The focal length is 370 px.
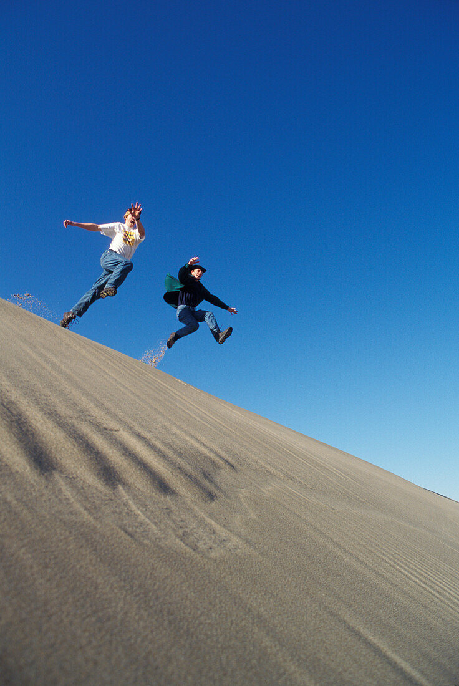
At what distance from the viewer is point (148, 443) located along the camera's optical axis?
1.91 metres

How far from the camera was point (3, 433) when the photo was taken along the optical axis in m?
1.33

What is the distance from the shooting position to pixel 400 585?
1463mm

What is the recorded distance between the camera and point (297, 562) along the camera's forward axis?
50.6 inches

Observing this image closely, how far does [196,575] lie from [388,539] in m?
1.50

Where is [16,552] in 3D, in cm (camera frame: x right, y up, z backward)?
(-48, -47, -83)

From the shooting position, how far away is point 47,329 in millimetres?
3531

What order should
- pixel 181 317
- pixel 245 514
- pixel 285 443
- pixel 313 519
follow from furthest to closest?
pixel 181 317
pixel 285 443
pixel 313 519
pixel 245 514

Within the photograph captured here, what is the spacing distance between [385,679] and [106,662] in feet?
2.14

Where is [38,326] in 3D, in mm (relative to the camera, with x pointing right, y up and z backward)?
(-1789, 155, -3453)

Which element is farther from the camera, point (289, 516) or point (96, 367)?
point (96, 367)

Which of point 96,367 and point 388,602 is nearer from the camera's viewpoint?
point 388,602

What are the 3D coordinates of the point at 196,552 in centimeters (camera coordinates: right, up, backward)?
(-10, -63, -110)

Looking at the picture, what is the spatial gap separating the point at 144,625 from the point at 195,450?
1.35 metres

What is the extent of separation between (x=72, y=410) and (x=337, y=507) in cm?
167

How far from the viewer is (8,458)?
1.20 meters

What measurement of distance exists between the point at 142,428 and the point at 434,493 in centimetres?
658

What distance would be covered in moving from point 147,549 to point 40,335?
2628 mm

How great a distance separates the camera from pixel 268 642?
2.80 feet

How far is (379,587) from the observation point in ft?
4.52

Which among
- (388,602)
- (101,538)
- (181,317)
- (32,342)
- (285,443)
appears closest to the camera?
(101,538)

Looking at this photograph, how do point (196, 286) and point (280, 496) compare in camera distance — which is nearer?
point (280, 496)

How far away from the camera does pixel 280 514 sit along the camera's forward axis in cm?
169
